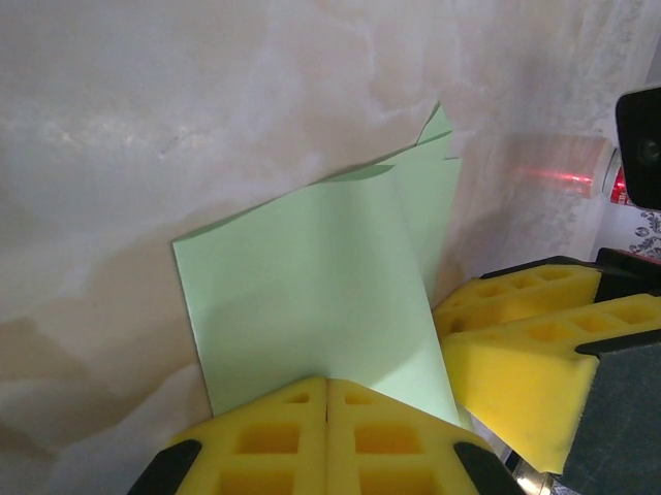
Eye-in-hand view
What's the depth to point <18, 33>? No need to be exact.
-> 4 centimeters
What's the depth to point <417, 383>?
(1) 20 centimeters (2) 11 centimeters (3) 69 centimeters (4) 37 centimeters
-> (2) 11 centimeters
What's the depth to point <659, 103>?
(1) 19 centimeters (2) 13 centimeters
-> (2) 13 centimeters
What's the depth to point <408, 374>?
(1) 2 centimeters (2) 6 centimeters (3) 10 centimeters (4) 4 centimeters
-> (3) 10 centimeters
